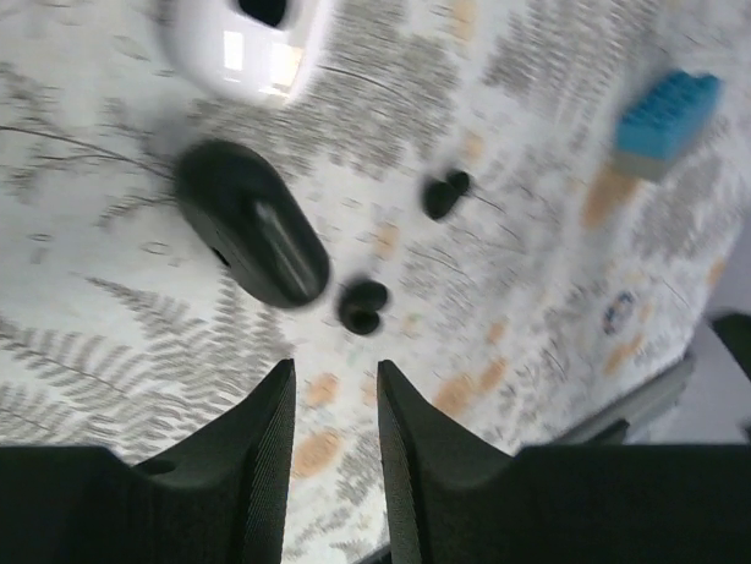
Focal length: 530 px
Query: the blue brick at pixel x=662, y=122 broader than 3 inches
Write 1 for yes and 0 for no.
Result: 0
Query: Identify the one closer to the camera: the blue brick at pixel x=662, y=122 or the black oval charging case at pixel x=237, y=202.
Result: black oval charging case
